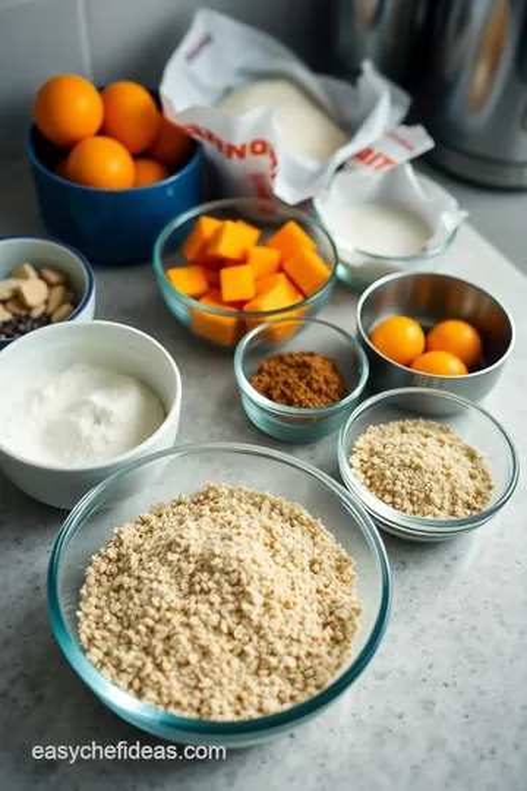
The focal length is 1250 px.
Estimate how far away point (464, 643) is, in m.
0.820
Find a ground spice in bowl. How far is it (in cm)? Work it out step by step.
Location: (300, 380)
Edge pixels: (253, 375), (347, 385)
Size in the image = √((347 - 253)² + (385 - 375)²) = 95 px
Real size ≈ 7.0 cm
Depth = focal length × real size / size in the image = 1250 × 7.0 / 95 = 92.1 cm
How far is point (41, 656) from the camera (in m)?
0.806
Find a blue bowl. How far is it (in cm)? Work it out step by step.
Location: (109, 207)
Edge pixels: (37, 198), (195, 205)
Size in the image = √((195 - 37)² + (205 - 198)²) = 158 px
Real size ≈ 12.8 cm
Depth = focal length × real size / size in the image = 1250 × 12.8 / 158 = 101.3 cm
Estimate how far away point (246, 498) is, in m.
0.854
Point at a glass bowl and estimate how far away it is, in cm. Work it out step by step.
Location: (188, 482)
Edge pixels: (50, 591), (384, 552)
Size in the image = √((384 - 50)² + (591 - 552)²) = 336 px
Real size ≈ 22.2 cm
Depth = focal length × real size / size in the image = 1250 × 22.2 / 336 = 82.6 cm
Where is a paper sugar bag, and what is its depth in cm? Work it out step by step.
Location: (259, 126)
Edge pixels: (166, 73), (374, 141)
Size in the image = √((374 - 166)² + (141 - 73)²) = 219 px
Real size ≈ 18.8 cm
Depth = focal length × real size / size in the image = 1250 × 18.8 / 219 = 107.3 cm
